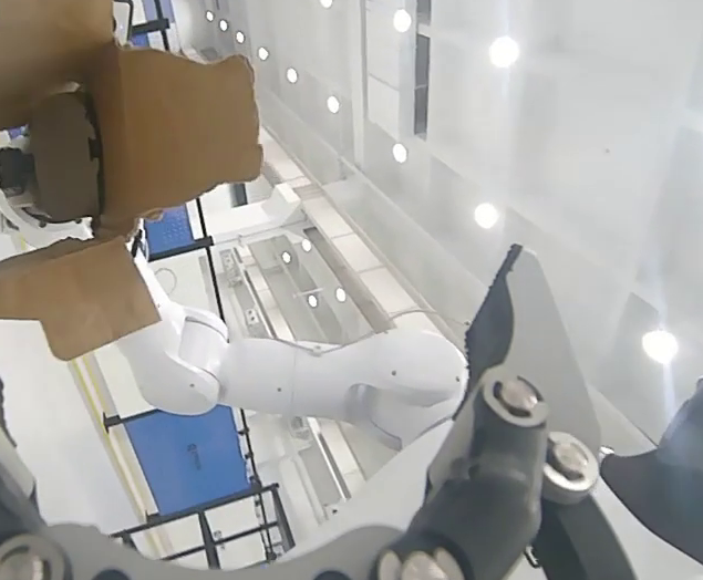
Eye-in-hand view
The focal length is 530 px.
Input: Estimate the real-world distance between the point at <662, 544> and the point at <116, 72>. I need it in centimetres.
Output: 50.4 cm or so.
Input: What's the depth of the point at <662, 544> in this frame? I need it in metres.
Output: Around 0.463 m.
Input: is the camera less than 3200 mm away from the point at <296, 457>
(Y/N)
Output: N
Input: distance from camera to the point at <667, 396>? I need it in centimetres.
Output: I'd estimate 480.6 cm.
